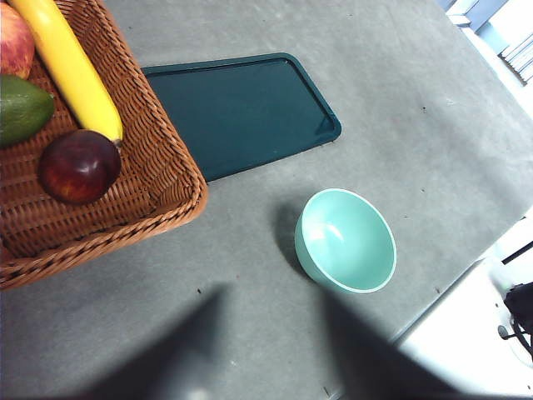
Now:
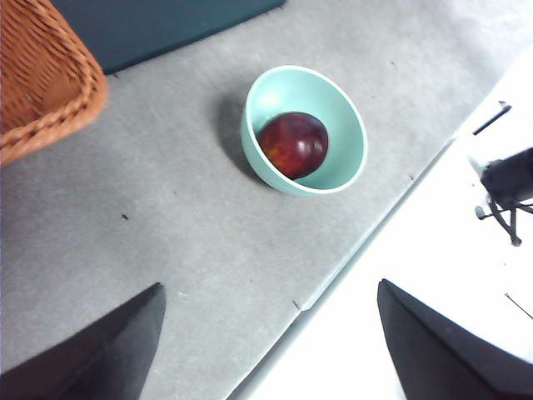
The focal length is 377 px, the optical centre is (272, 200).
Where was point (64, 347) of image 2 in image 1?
on the gripper
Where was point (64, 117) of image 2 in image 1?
[179, 215]
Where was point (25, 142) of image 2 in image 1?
[152, 229]
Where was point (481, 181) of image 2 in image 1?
[505, 302]
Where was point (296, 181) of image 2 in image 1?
[336, 278]
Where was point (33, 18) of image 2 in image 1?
[167, 145]
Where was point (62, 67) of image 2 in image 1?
[180, 179]
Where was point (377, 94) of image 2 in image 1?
[409, 215]
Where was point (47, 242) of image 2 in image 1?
[142, 303]
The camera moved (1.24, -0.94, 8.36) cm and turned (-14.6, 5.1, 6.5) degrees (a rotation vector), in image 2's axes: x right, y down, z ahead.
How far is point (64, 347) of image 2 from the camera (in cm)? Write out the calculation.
Same point in image 1: it moves with the camera, so can't triangulate
Depth ≈ 8.3 cm
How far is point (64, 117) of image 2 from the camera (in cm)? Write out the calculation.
Same point in image 1: (179, 215)
Lens distortion: small
Corrected for the turn = (179, 215) rotated by (14.6, -5.1, -6.5) degrees = (137, 130)
Parallax in x = 137 − 64 = 73 px
Pixels from centre = 137 − 272 = -135 px
Depth = (focal length × move right − pixels from centre × move ahead) / parallax = (377 × 1.24 − (-135) × 8.36) / 73 = (467.48 − (-1128.6)) / 73 = 1596.08 / 73 = 21.9 cm
